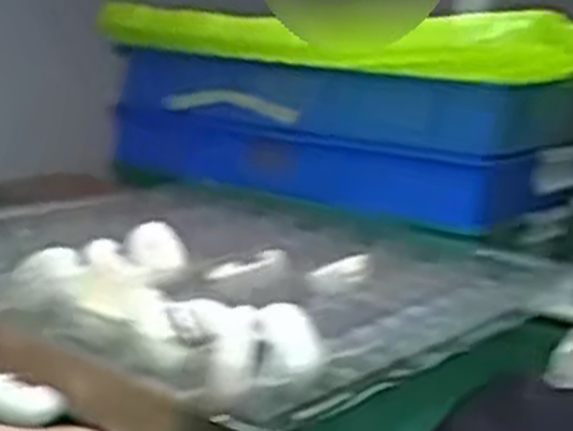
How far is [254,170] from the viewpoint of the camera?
116.9cm

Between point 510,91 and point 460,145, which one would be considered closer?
point 510,91

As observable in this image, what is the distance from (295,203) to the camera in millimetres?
1140

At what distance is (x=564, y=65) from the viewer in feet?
3.345

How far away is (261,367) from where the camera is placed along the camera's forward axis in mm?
676

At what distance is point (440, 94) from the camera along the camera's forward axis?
41.42 inches

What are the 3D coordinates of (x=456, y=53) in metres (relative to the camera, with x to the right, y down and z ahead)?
(0.155, -0.148, 0.968)

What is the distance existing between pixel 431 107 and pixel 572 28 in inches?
7.25

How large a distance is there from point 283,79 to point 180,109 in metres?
0.148

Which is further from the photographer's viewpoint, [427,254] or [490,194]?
[490,194]

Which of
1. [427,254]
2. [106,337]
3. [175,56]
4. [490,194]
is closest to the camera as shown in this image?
[106,337]

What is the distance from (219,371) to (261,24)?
20.14 inches

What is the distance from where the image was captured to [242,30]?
1.102 m

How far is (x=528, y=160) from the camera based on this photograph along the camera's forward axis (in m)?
1.058

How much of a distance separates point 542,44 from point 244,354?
44.8 cm

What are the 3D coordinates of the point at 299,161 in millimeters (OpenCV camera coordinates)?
(14, -58, 1138)

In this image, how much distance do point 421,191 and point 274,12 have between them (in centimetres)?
24.7

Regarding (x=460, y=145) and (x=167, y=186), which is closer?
(x=460, y=145)

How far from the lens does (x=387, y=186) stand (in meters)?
1.082

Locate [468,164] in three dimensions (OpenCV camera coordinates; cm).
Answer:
(18.2, -5.0, 105.3)

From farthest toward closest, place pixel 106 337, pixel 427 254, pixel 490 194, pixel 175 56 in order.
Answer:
pixel 175 56 > pixel 490 194 > pixel 427 254 > pixel 106 337

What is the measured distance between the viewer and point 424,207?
43.24 inches

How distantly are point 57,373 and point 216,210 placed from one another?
393 mm
